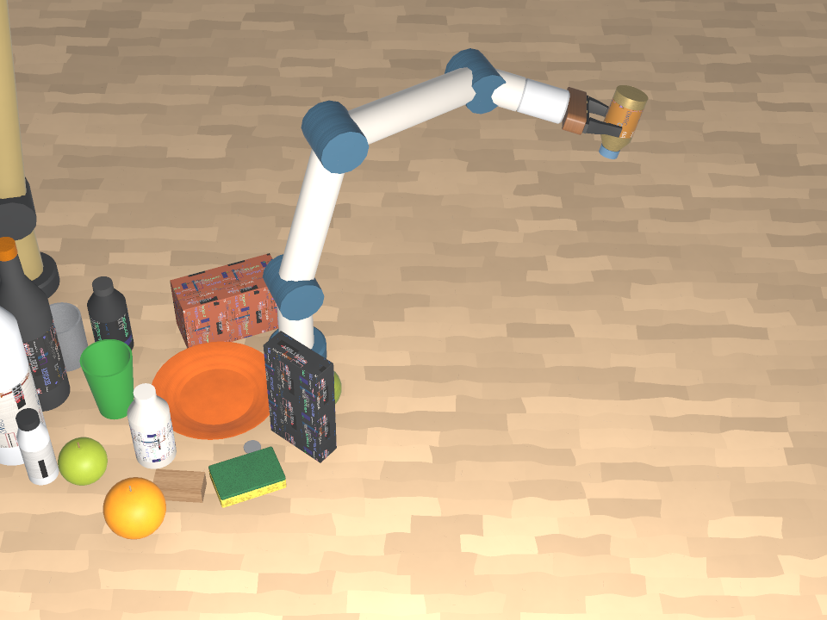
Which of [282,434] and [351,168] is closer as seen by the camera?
[351,168]

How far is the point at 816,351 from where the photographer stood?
6.803ft

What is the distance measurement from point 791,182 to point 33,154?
1353mm

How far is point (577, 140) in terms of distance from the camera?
7.985ft

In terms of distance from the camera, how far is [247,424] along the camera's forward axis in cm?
193.2

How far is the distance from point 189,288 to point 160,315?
119 mm

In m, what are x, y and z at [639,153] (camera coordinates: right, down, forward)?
(0.410, -0.284, 2.411)

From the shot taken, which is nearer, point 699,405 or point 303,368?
point 303,368

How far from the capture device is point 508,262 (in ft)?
7.230

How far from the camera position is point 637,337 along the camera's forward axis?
2.089 m

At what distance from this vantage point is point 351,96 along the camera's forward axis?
251.5 centimetres

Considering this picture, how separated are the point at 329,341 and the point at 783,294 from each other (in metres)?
0.742

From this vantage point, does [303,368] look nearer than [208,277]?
Yes

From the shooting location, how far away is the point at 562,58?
103.00 inches

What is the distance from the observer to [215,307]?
2.001 metres

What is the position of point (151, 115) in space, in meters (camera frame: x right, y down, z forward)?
(-0.486, -0.360, 2.463)

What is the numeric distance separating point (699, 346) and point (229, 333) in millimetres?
731
